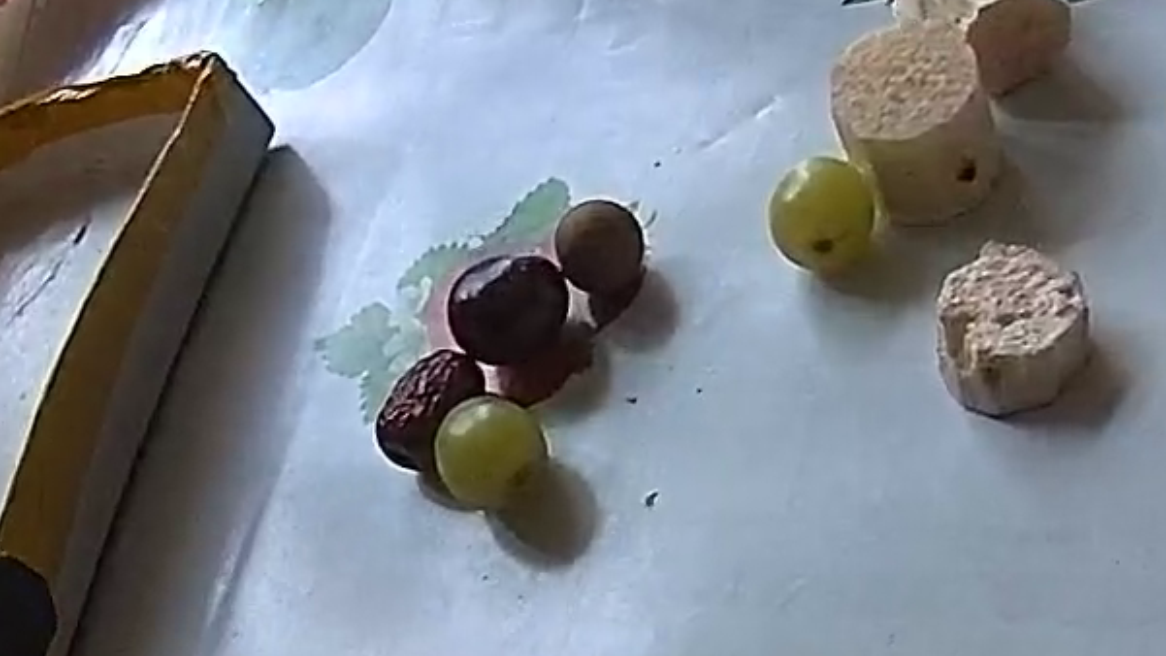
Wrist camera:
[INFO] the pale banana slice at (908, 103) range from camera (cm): 24.8
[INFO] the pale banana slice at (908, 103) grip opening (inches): 1.3
